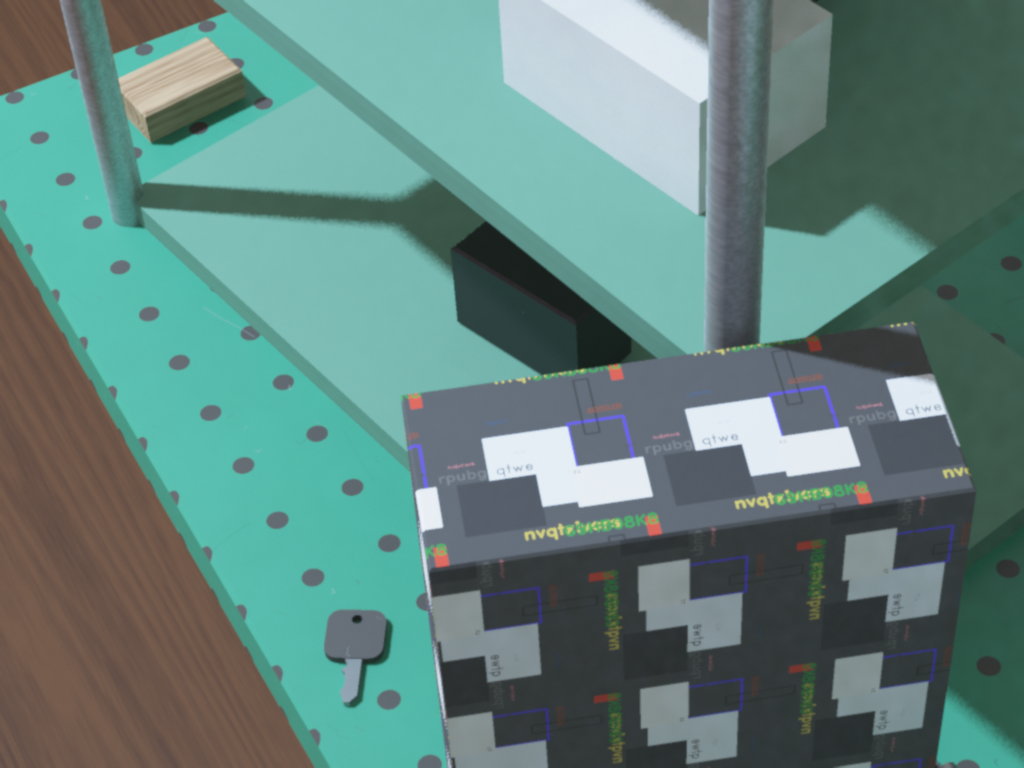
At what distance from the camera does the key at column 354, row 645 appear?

0.865m

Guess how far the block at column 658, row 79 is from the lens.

0.712m

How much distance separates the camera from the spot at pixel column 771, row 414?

0.640m

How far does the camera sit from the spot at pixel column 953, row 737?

0.830m

